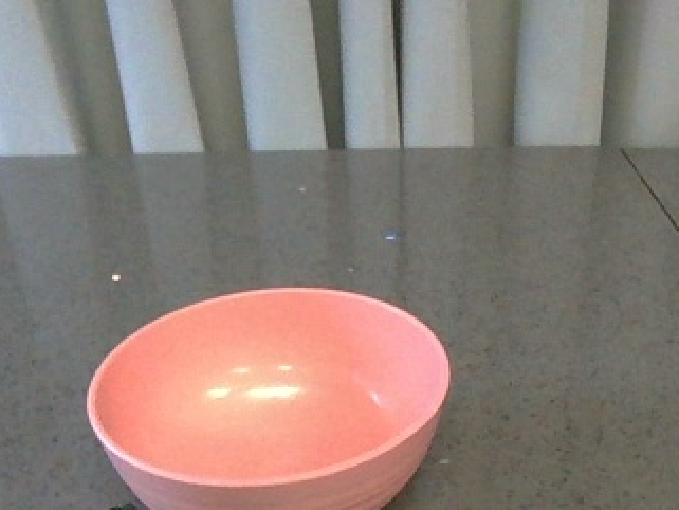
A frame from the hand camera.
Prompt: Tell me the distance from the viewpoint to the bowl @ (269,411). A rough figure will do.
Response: About 15 in

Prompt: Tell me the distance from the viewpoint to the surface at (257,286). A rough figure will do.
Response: About 20 in

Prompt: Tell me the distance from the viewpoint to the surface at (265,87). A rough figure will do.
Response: About 29 in

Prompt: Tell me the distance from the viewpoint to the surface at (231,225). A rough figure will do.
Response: About 24 in

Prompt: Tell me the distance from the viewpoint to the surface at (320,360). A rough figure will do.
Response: About 15 in

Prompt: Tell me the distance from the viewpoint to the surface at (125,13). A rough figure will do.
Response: About 28 in

